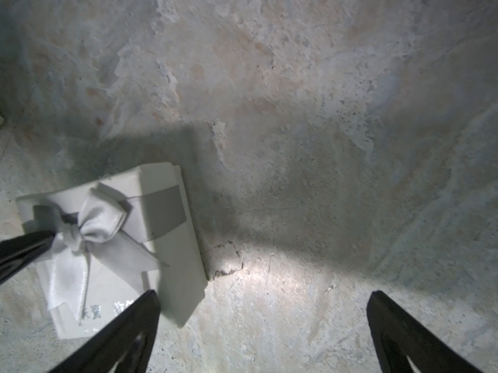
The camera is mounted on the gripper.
end effector lateral offset to the grey bow near [92, 226] - Left by 77 mm
the grey bow near [92, 226] forward distance from tips along the approach axis - 14 mm
